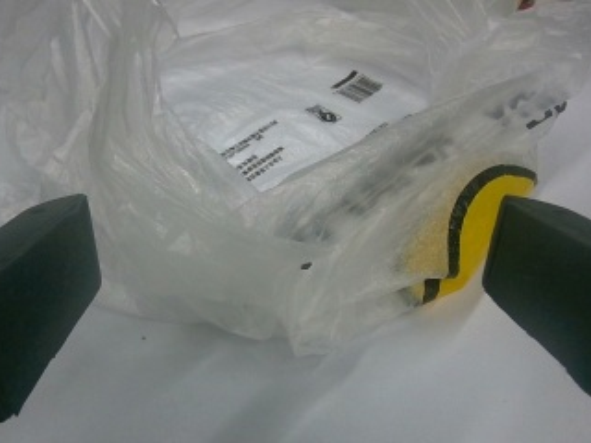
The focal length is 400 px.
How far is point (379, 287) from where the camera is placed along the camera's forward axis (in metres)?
0.160

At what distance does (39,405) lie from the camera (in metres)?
0.131

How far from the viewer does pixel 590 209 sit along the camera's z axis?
0.248 m

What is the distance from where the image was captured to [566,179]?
266 millimetres

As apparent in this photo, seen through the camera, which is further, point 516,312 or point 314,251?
point 314,251

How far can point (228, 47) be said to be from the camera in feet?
1.049

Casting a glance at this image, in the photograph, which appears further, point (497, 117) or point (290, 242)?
point (497, 117)

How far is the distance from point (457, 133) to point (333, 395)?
0.139 metres

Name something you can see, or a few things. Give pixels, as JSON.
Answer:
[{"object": "plastic bag", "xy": [270, 185]}]

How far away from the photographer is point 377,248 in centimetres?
16.5

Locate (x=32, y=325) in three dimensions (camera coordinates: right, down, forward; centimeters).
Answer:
(-4.4, 1.7, 6.3)

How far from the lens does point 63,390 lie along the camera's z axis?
0.443 feet

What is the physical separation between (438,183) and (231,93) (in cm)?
16.0

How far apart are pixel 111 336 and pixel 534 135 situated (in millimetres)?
237

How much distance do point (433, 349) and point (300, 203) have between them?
0.082 meters

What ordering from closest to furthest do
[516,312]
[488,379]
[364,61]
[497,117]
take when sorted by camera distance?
[516,312], [488,379], [497,117], [364,61]

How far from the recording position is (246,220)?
0.472 ft

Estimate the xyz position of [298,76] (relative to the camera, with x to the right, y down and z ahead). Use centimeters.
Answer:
(0.2, -11.1, 30.7)
